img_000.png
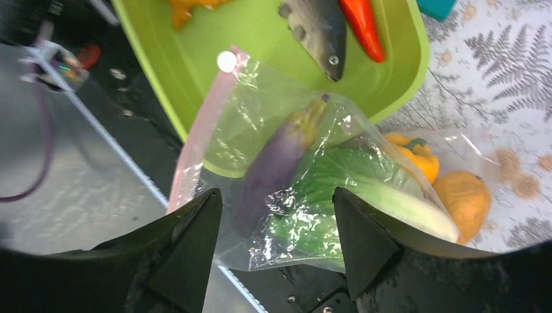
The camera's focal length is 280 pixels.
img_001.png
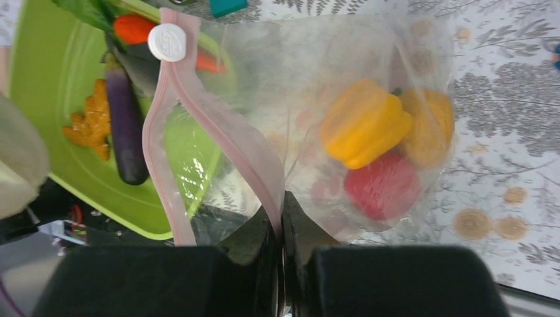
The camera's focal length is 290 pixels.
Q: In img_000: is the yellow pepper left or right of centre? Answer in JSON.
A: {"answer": "right"}
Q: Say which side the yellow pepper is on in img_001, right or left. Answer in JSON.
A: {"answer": "right"}
